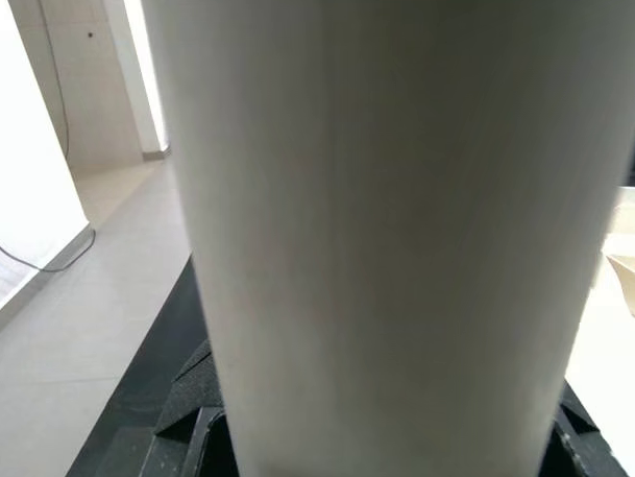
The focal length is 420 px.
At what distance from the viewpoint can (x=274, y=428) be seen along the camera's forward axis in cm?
6.1

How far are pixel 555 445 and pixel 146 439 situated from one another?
6.2 cm

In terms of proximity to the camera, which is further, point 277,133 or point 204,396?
point 204,396

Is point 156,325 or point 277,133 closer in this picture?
point 277,133

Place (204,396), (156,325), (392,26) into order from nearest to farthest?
(392,26), (204,396), (156,325)

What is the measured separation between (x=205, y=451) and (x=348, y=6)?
0.06 meters

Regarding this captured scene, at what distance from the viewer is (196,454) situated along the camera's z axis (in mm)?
62

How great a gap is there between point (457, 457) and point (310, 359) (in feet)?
0.09

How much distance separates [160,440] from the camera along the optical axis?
6.3 cm

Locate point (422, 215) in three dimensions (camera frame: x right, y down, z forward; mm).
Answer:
(11, -2, 44)

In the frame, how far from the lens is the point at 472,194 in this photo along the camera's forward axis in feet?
0.14

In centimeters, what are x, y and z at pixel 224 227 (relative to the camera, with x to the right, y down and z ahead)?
(-1.1, -0.1, 5.0)

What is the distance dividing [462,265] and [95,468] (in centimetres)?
28.1

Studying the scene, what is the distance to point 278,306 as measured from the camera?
2.02 inches

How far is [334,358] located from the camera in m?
0.05

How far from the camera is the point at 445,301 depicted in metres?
0.05

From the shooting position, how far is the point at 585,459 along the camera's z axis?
6.1 cm

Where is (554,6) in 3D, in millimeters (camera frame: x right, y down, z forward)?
(21, -21, 38)

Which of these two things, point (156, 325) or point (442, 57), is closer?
point (442, 57)

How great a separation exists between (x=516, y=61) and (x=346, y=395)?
0.04 metres

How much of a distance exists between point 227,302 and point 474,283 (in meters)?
0.03

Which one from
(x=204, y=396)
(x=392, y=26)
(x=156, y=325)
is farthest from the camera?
(x=156, y=325)

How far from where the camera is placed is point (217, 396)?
0.07m
